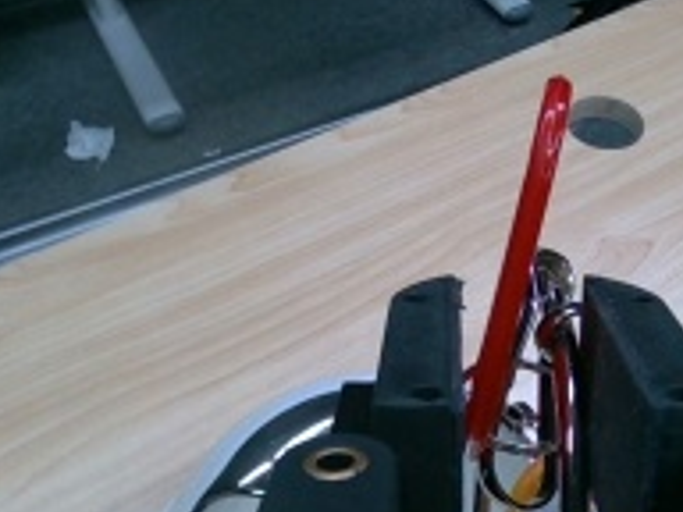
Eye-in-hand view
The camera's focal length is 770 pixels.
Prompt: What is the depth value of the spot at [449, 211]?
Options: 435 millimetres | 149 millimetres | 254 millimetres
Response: 435 millimetres

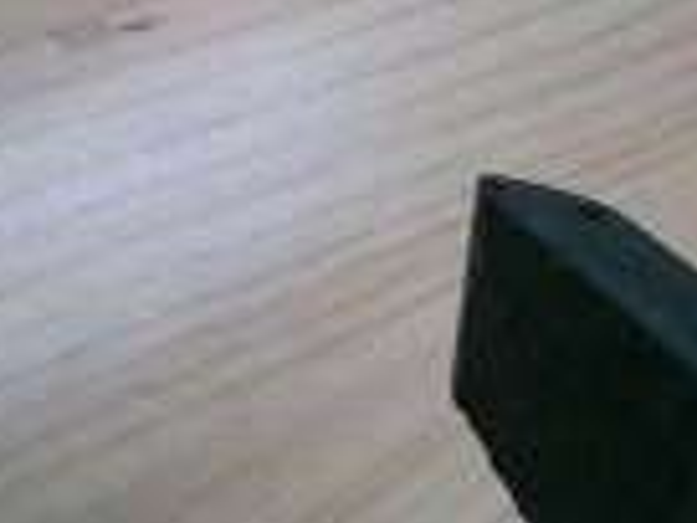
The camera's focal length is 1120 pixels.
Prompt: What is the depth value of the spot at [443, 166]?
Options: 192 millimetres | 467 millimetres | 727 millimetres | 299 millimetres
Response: 192 millimetres

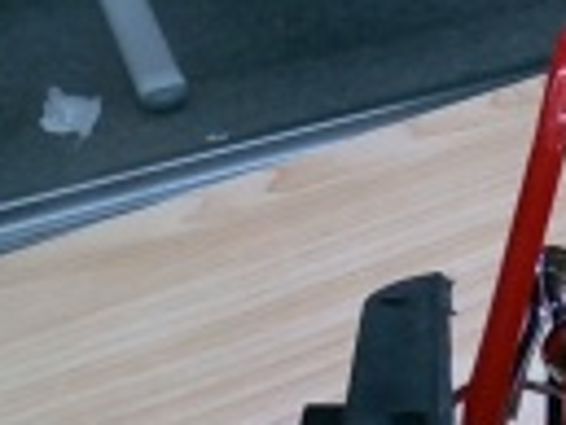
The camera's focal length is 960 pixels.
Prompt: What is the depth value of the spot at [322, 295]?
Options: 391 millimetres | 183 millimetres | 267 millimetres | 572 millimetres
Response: 391 millimetres

